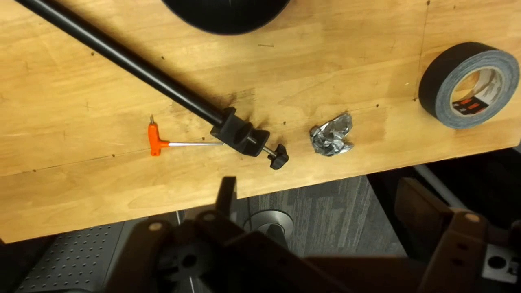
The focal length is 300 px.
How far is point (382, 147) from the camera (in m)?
0.56
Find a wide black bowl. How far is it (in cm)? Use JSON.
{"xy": [221, 16], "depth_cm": 36.7}
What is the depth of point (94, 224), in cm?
58.1
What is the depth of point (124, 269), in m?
0.08
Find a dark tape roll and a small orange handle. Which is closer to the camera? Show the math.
Dark tape roll: at (471, 57), depth ≈ 42.5 cm
Small orange handle: at (158, 143), depth ≈ 48.6 cm
Depths: 42.5 < 48.6
Closer: dark tape roll
